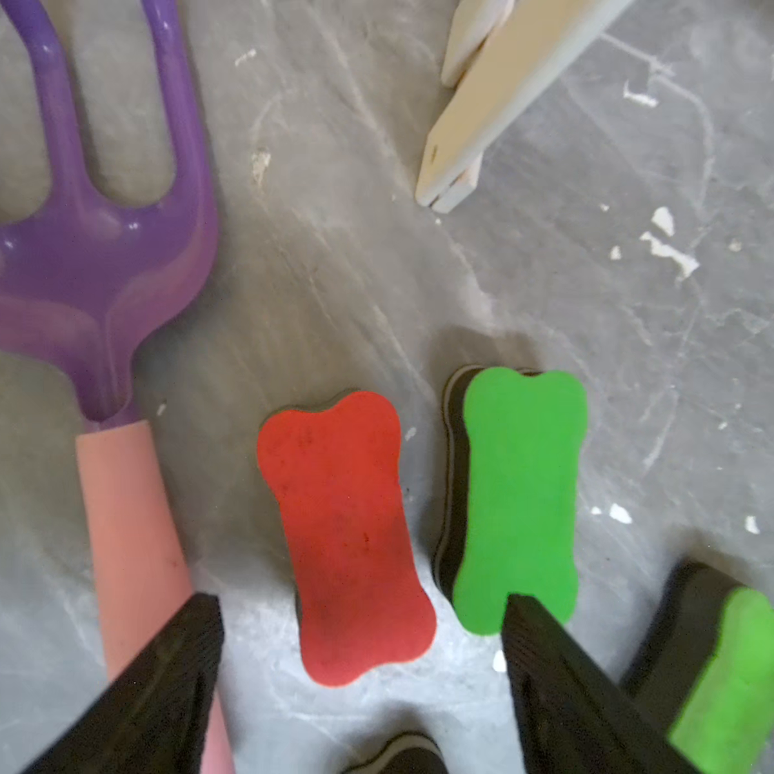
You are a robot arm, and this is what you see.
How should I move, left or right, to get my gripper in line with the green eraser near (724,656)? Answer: right
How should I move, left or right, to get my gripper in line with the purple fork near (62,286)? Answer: left
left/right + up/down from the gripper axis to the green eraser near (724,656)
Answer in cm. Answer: right by 11.3 cm, down by 4.4 cm
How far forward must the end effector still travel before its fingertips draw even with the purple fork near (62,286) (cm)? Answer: 4.7 cm
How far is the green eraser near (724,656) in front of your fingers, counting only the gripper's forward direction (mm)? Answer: 19 mm
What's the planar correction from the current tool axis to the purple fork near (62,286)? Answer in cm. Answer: left by 7.6 cm, up by 5.7 cm
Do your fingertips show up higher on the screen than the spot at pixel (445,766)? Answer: yes
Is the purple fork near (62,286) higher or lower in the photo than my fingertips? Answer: higher
